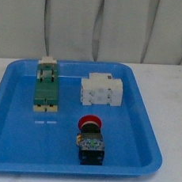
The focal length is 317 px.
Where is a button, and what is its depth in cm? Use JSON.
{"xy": [90, 141], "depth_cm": 45.3}
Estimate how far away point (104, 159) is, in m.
0.470
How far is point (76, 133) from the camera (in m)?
0.521
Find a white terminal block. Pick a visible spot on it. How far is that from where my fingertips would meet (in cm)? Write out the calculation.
Where the fingertips would meet: at (93, 154), depth ~ 10.2 cm
White terminal block: at (100, 89), depth ~ 57.6 cm
Ahead = object depth - fingertip depth = 57.6 - 10.2 = 47.4 cm
Right of the fingertips ~ 5.3 cm
Down from the fingertips ~ -1.9 cm
Total distance = sqrt(ahead**2 + right**2 + down**2) = sqrt(47.4**2 + 5.3**2 + (-1.9)**2) = 47.7 cm
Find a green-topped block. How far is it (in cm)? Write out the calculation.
Position in the image: (44, 84)
Opposite edges: (36, 84), (58, 84)
Apparent span = 58 - 36 = 22 px
Actual span ~ 4.1 cm
Distance from the camera = focal length * actual span / apparent span = 317 * 4.1 / 22 = 59.1 cm
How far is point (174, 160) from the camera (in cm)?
47.3
